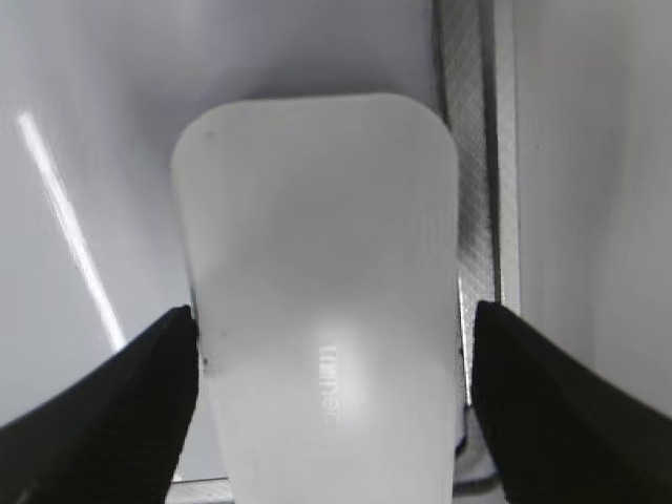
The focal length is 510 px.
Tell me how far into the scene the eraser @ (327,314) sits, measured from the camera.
11.8 cm.
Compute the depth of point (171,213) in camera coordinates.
14.7 cm.
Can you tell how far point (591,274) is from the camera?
16.0 cm.
